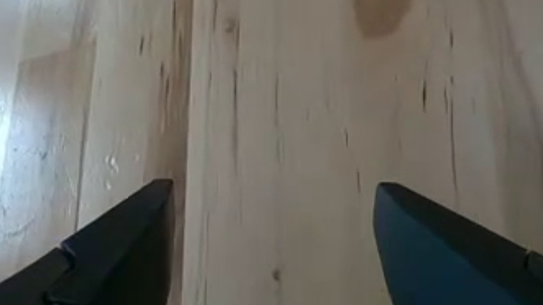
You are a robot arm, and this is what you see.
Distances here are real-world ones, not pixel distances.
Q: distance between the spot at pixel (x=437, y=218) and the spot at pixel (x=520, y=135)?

The distance is about 6.2 cm.

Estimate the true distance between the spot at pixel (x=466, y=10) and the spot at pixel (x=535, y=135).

Best guess: 4.0 cm.

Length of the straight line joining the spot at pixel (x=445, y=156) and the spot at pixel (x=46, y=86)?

roughly 16.4 cm

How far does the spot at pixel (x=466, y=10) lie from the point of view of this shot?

About 15.1 cm.

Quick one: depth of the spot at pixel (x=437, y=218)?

The depth is 9.0 cm.

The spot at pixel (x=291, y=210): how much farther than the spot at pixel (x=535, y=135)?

About 2.4 cm.

